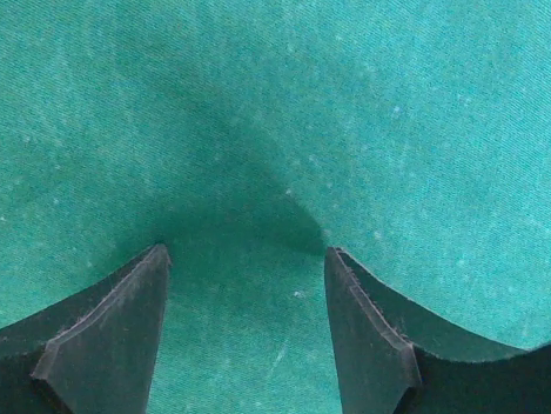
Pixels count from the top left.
Q: From the fingertips, how far forward (along the gripper axis) is the dark green cloth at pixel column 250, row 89? In meters, please. Round it.
A: 0.04 m
